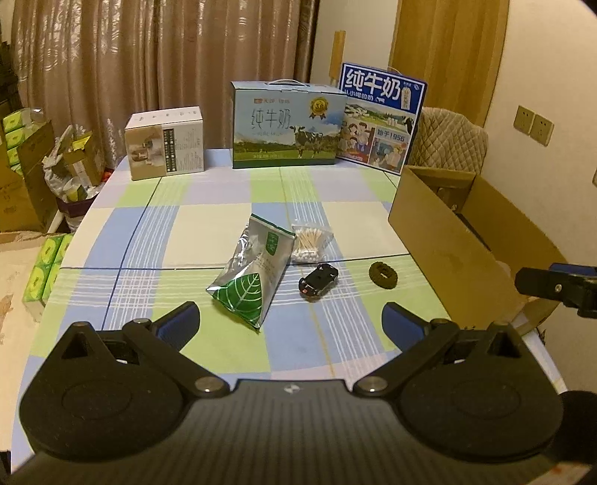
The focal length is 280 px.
closer one (the silver leaf-print pouch, the checked tablecloth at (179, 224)): silver leaf-print pouch
estimated width of the toy car (cm): 3
the toy car at (318, 279) to the silver leaf-print pouch at (254, 276) straight line (cm): 9
the toy car depth value (cm): 39
